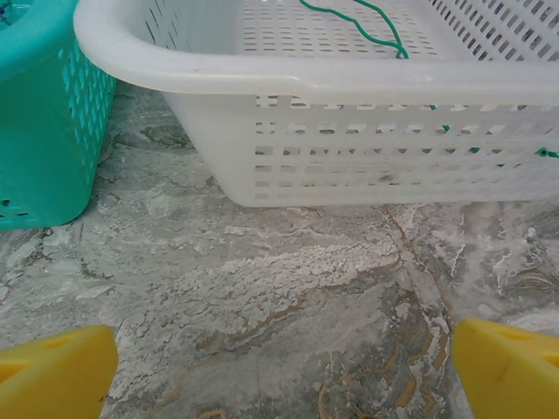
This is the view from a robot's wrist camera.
Operator: Let me know the depth of the point at (179, 398). Give it in m.
Robot: 0.131
Operator: What depth does the camera see the point at (289, 286) at? Give it in m.
Robot: 0.162
Operator: Camera distance of the point at (279, 353)? Give it in m.
Robot: 0.143
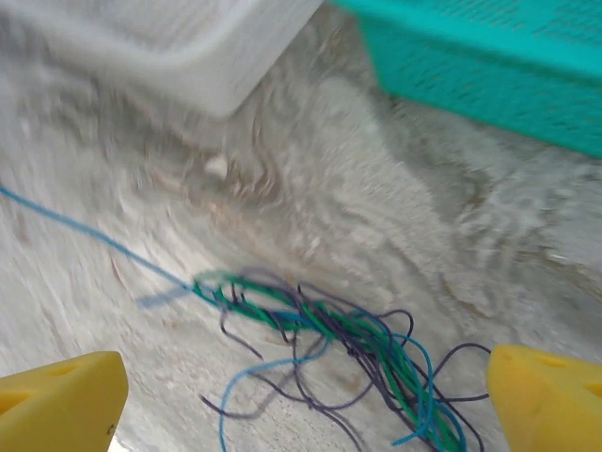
Operator: Let me know the depth of the point at (303, 248). Give it in m.
Robot: 0.264
Operator: What depth does the camera see the point at (46, 175) at? Give it in m.
Robot: 0.317
Operator: Camera distance of the point at (406, 198)? Give it in m.
Robot: 0.268
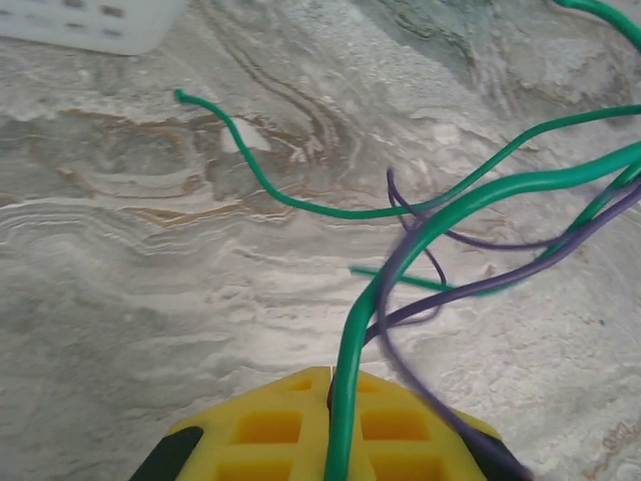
Operator: Let me know the depth of the point at (406, 357). Give it in m.
Robot: 0.177
Operator: What depth does the camera see the point at (37, 262) at? Give it in m.
Robot: 0.125
Operator: Camera distance of the point at (456, 399)? Give it in m.
Robot: 0.182
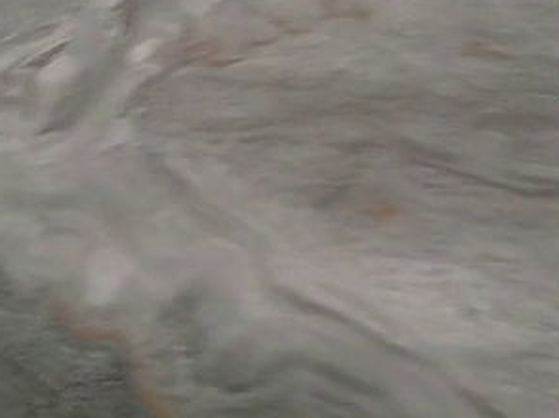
Operator: Let me know the depth of the point at (163, 140). Give it in m.
Robot: 0.194
Operator: What depth does the camera see the point at (44, 67) at? Give it in m.
Robot: 0.212
Operator: Camera distance of the point at (16, 199)? Give it in m.
Robot: 0.184
